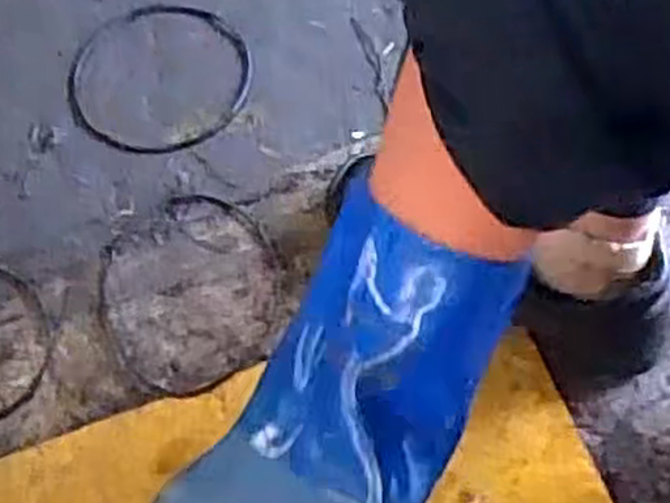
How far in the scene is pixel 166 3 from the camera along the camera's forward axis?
2.793 ft

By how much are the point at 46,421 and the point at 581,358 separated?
0.392m

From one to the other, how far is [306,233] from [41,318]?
0.704ft

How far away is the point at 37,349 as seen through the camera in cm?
71.9

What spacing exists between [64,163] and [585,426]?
45.6 cm

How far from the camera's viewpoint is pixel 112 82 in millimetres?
829

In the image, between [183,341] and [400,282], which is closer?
[400,282]

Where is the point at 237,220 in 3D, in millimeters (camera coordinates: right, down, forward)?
(-78, -25, 755)

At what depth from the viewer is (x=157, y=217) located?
2.496ft

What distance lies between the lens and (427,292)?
38.9cm

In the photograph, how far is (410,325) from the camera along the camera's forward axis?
1.271 ft

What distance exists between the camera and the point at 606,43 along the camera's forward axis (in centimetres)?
28.5

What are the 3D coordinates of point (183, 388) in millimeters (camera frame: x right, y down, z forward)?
(-113, 102, 707)

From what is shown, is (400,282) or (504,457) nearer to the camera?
(400,282)

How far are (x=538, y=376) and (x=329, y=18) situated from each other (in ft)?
1.173

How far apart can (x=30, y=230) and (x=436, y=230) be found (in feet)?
1.641

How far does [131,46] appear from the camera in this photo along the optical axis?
0.844 m

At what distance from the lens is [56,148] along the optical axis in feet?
2.580

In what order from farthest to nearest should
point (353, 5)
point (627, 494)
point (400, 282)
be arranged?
point (353, 5), point (627, 494), point (400, 282)

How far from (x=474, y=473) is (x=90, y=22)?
1.684 feet

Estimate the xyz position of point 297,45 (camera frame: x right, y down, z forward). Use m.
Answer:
(-0.033, -0.178, 0.823)

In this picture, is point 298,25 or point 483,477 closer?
point 483,477

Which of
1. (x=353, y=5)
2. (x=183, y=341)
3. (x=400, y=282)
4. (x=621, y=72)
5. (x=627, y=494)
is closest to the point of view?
(x=621, y=72)
